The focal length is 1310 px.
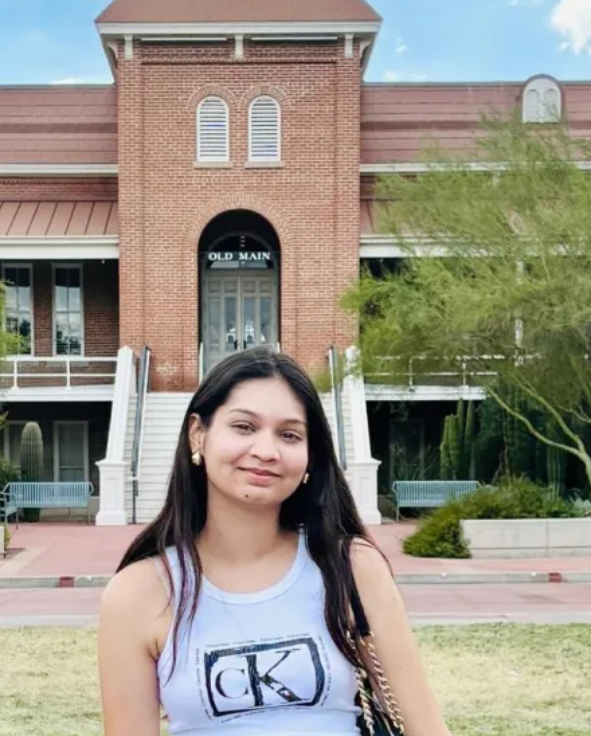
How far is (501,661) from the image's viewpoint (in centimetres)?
1087

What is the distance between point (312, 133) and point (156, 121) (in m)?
3.57

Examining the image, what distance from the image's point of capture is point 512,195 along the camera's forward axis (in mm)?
22311

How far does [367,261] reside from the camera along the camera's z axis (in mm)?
31612

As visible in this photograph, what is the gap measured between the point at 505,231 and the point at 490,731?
14.4 metres

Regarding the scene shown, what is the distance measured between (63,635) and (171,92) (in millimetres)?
19628

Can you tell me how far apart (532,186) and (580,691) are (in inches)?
542

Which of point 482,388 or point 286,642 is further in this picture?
point 482,388

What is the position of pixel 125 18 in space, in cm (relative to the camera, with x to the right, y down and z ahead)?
(-383, -789, 2924)

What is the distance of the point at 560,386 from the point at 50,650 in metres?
12.4

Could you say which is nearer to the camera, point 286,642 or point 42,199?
point 286,642

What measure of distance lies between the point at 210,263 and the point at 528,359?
1184 cm

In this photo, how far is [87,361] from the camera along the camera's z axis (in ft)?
99.5

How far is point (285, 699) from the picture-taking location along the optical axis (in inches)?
94.6

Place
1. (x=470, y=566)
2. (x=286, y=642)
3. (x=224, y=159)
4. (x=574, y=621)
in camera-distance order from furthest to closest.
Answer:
1. (x=224, y=159)
2. (x=470, y=566)
3. (x=574, y=621)
4. (x=286, y=642)

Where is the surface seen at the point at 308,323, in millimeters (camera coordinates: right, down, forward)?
(286, -1024, 29726)

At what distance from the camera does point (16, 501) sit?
25.5m

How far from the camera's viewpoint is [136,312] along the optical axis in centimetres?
2951

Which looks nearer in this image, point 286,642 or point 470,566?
point 286,642

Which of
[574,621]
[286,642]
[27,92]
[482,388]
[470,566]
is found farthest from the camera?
[27,92]

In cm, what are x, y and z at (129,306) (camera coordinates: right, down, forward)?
(-377, -139, 2955)

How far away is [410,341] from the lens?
2225 centimetres

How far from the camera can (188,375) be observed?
29476mm
